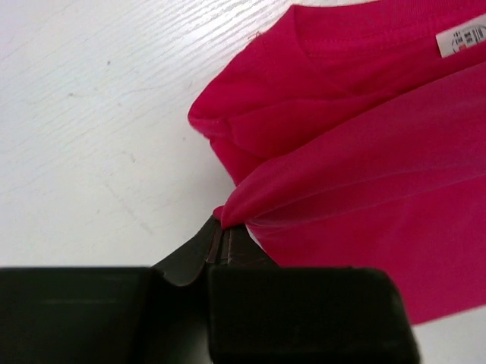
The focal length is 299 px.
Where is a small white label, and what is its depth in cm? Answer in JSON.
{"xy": [461, 42], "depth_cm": 16.0}
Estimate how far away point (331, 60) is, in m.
0.17
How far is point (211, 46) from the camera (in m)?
0.18
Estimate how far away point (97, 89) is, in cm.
20.0
